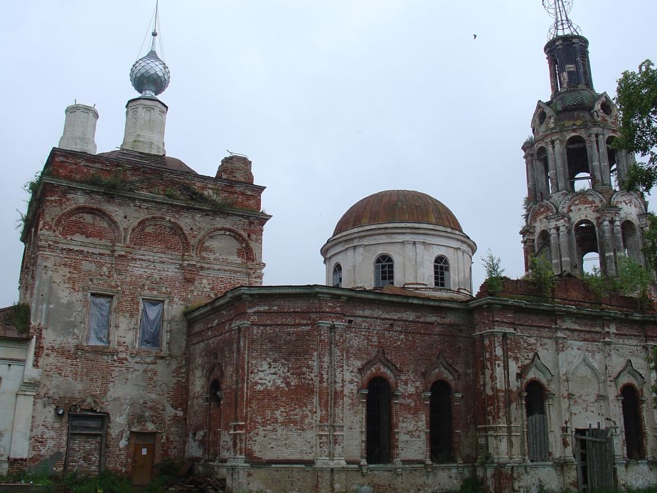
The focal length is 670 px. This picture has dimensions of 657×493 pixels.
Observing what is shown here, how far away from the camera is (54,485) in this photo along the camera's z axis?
1714 cm

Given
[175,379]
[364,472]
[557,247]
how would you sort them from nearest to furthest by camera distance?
1. [364,472]
2. [175,379]
3. [557,247]

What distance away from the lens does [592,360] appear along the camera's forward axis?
1989cm

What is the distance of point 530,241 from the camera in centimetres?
3493

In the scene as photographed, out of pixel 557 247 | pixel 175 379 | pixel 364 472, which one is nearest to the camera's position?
pixel 364 472

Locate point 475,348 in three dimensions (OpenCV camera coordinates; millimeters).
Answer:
(4177, 2893, 18909)

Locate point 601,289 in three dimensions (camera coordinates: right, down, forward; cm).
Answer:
(860, 134, 2086)

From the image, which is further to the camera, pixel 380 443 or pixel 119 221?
pixel 119 221

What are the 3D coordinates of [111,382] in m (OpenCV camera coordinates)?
(-6.28, 3.94, 19.44)

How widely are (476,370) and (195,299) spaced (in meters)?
8.91

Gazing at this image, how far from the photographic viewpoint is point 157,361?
20.2 m

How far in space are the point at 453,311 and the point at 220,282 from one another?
763cm

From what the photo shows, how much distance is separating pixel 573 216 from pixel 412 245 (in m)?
11.8

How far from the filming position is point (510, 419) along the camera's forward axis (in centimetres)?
1776

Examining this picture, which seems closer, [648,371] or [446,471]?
[446,471]

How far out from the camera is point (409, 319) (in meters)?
18.4

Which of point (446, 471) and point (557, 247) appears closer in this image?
point (446, 471)

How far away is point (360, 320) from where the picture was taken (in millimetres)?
17714

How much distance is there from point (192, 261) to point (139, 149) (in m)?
5.24

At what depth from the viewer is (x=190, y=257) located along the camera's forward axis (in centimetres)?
2136

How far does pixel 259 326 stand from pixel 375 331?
3.12 meters

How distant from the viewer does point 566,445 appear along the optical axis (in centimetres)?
1859

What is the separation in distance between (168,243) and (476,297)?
9760 millimetres
